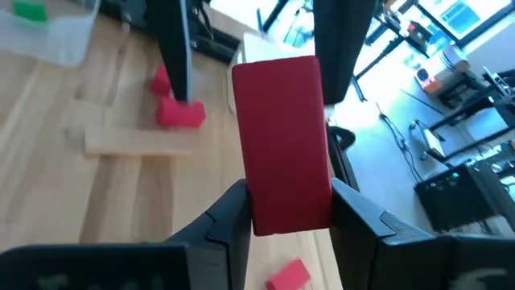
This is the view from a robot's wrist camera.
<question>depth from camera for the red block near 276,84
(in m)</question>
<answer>0.09 m</answer>
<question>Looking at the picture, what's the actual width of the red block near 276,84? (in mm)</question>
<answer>29 mm</answer>
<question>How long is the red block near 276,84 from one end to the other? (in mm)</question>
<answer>59 mm</answer>
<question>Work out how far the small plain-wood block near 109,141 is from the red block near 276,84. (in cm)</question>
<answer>30 cm</answer>
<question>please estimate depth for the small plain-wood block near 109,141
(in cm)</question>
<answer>31 cm</answer>
